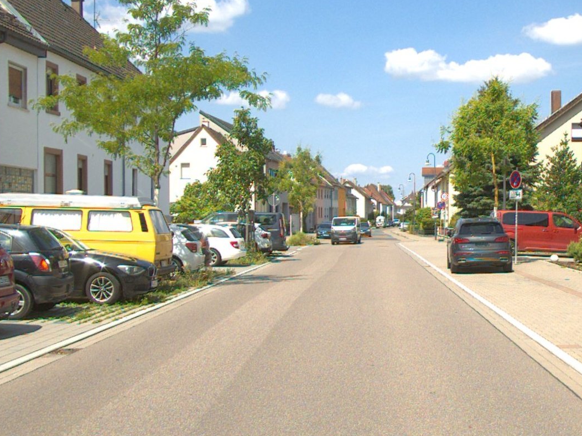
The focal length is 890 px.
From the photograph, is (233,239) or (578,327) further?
(233,239)

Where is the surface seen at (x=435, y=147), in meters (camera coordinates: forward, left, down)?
(32.86, -5.34, -2.49)

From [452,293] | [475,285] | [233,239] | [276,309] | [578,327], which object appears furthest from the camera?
[233,239]

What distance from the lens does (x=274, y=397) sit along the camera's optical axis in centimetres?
795

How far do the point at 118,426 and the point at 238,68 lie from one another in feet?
55.4

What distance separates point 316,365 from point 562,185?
35.5 meters

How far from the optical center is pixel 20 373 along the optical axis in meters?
9.92

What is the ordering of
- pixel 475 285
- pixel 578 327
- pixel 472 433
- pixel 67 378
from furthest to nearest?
pixel 475 285
pixel 578 327
pixel 67 378
pixel 472 433

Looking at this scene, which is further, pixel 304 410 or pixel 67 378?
pixel 67 378

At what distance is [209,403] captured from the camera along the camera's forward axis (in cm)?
779

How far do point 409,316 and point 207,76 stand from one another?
8.86 m

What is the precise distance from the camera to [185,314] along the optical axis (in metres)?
15.9

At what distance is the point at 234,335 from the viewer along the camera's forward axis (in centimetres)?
1265

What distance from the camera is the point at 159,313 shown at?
1641cm

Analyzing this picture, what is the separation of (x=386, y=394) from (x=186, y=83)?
14545 millimetres

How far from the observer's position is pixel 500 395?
7.89 m

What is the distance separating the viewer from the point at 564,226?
120 ft

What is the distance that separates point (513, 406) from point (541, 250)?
30.6 metres

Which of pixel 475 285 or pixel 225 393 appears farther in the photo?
pixel 475 285

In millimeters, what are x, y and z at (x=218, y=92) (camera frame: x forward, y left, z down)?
(23870, 1888, -3164)

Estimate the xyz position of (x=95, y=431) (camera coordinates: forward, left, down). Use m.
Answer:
(6.87, 1.45, 1.52)

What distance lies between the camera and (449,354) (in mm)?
10462

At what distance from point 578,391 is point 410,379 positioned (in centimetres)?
163
